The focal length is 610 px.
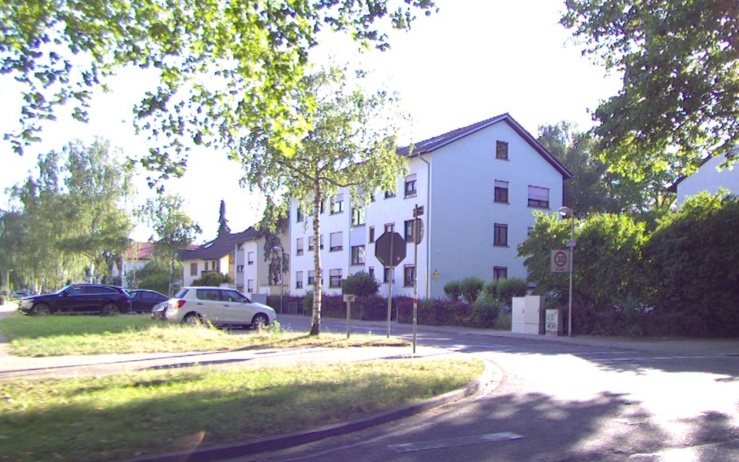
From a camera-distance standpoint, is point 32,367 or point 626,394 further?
point 32,367

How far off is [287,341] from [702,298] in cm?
1567

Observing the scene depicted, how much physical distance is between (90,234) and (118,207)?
114 inches

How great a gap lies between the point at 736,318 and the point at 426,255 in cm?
1898

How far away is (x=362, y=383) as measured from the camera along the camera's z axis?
8278 millimetres

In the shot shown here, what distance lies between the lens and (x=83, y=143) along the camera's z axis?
51821 millimetres

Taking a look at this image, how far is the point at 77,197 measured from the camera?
49608 millimetres

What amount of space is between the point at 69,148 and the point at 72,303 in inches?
1059

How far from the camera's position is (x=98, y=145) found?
171ft

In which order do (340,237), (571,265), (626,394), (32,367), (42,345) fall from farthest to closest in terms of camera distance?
1. (340,237)
2. (571,265)
3. (42,345)
4. (32,367)
5. (626,394)

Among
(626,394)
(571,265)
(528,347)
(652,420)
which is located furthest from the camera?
(571,265)

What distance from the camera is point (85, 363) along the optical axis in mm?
11057

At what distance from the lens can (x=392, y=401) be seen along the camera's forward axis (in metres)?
7.34

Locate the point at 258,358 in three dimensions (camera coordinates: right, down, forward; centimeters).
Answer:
(-215, 237, 1180)

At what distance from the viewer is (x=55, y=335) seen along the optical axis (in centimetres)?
1514

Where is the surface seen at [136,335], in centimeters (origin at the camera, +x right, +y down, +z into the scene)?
(-578, 250, 1533)

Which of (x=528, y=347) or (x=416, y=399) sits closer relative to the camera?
(x=416, y=399)

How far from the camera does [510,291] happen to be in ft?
91.8

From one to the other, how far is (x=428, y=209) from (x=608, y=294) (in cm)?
1481

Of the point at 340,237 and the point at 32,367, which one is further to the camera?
the point at 340,237

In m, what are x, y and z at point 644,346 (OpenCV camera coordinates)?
(8.26, 3.32, 17.82)

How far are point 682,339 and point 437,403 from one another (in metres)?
15.7

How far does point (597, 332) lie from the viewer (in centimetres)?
2151
